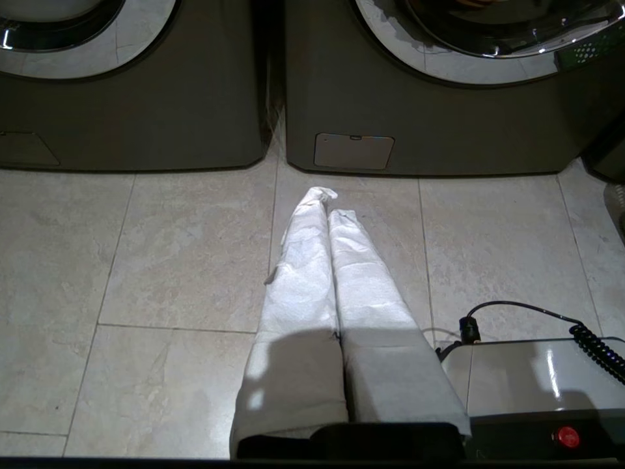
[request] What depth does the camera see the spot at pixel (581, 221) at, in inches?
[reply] 40.6 inches.
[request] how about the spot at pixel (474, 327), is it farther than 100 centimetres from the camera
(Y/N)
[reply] N
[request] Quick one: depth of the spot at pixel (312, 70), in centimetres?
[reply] I'd say 77.7 centimetres.
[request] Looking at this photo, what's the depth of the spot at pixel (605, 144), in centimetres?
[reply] About 102.7 centimetres.
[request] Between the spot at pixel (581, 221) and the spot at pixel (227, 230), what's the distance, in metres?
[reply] Estimated: 0.831 metres.
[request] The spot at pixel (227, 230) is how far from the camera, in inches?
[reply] Close to 39.6 inches.
